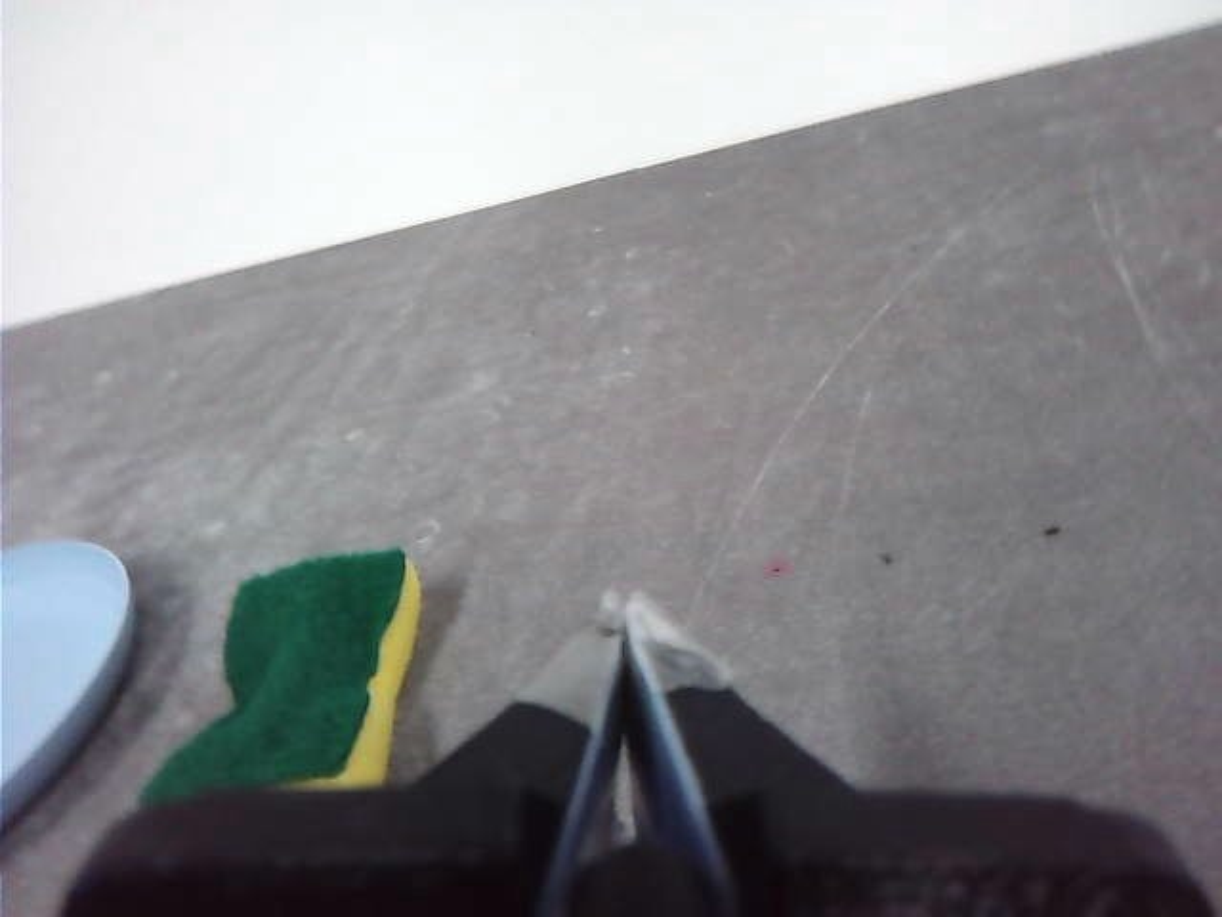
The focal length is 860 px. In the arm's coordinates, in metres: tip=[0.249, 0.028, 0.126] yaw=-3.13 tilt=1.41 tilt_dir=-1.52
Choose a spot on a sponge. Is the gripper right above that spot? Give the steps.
Sponge: at (319, 639)
Going straight down, the gripper lands: below the image
Offset right in the image ~ -0.126 m
Offset up in the image ~ 0.116 m
Image right, in the arm's axes = (cos(yaw), sin(yaw)) = (cos(-3.13), sin(-3.13)) = (-1.000, -0.012)
Image up, in the arm's axes = (-sin(yaw), cos(yaw)) = (0.012, -1.000)
Move = offset right * image right + offset up * image up = -0.126 * (-1.000, -0.012) + 0.116 * (0.012, -1.000) = (0.127, -0.114) m
Target = tip + move = (0.249, 0.028) + (0.127, -0.114) = (0.376, -0.086) m
Length of the move = sqrt(0.127**2 + (-0.114)**2) = 0.171 m
Lined up (within 0.02 m)? 0.171 >= 0.02, so no
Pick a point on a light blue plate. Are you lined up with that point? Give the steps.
Light blue plate: at (65, 591)
Going straight down, the gripper lands: below the image
Offset right in the image ~ -0.289 m
Offset up in the image ~ 0.208 m
Image right, in the arm's axes = (cos(yaw), sin(yaw)) = (cos(-3.13), sin(-3.13)) = (-1.000, -0.012)
Image up, in the arm's axes = (-sin(yaw), cos(yaw)) = (0.012, -1.000)
Move = offset right * image right + offset up * image up = -0.289 * (-1.000, -0.012) + 0.208 * (0.012, -1.000) = (0.291, -0.205) m
Target = tip + move = (0.249, 0.028) + (0.291, -0.205) = (0.540, -0.177) m
Length of the move = sqrt(0.291**2 + (-0.205)**2) = 0.356 m
Lined up (within 0.02 m)? 0.356 >= 0.02, so no
